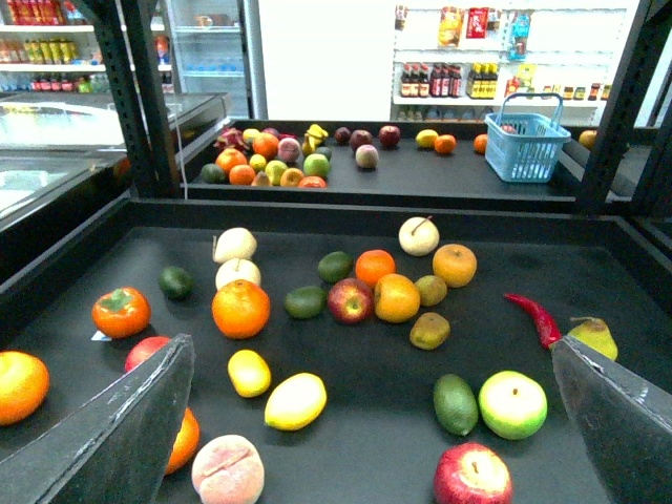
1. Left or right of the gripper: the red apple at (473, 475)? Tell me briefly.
Easy: right.
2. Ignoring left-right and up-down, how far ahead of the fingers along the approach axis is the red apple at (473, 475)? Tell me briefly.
The red apple at (473, 475): 19.7 cm.
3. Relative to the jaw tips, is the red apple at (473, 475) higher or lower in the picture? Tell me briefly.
The red apple at (473, 475) is lower in the picture.
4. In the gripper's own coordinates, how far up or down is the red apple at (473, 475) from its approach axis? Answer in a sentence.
You need 36.2 cm down.
